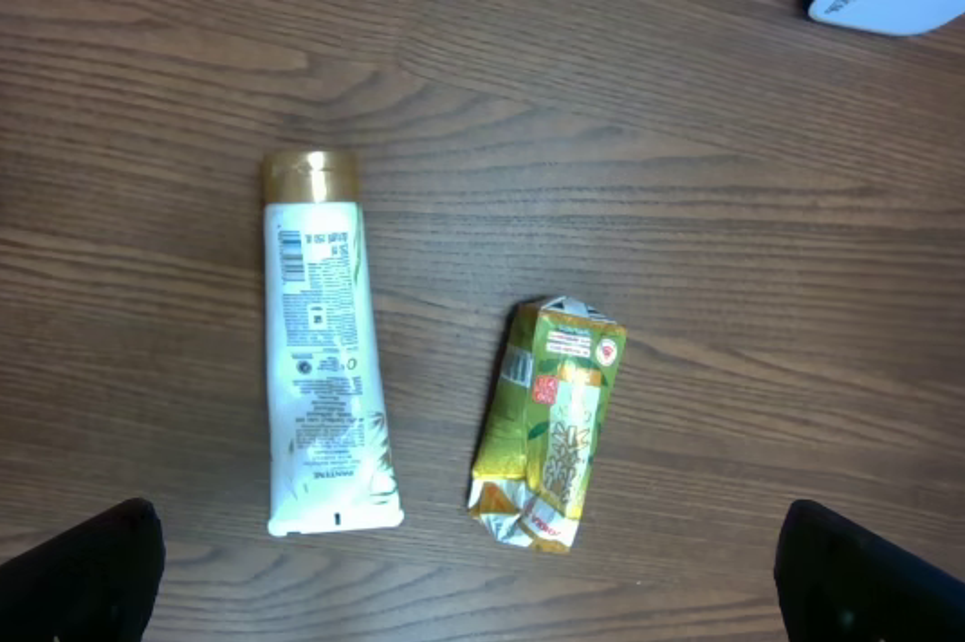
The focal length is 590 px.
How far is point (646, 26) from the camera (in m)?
0.348
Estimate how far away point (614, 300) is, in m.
0.360
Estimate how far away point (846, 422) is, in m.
0.393
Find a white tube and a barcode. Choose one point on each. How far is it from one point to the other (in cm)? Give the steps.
White tube: at (334, 480), depth ≈ 32.4 cm
Barcode: at (518, 359), depth ≈ 32.5 cm
Difference in the image plane ≈ 12.2 cm
Depth difference = 32.5 - 32.4 = 0.1 cm
Total distance = √(difference in the image plane² + depth difference²) = √(12.2² + 0.1²) = 12.2 cm
